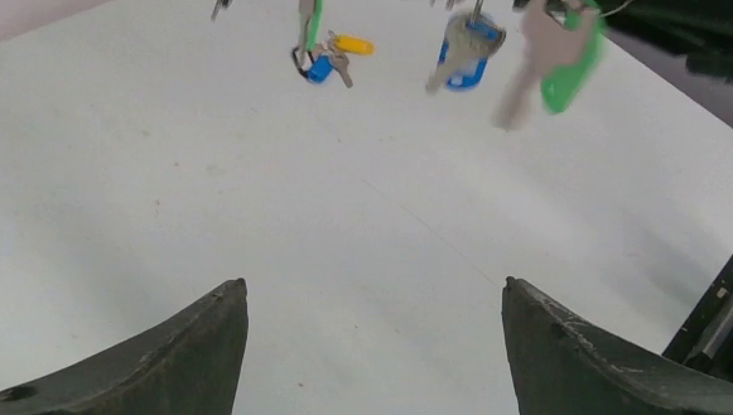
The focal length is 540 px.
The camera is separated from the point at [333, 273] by 50.4cm.
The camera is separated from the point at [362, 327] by 47.9cm.
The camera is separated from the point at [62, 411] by 6.3cm.
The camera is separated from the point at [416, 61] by 67.7cm.
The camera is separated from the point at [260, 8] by 68.5cm.
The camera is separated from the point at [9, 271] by 46.3cm.
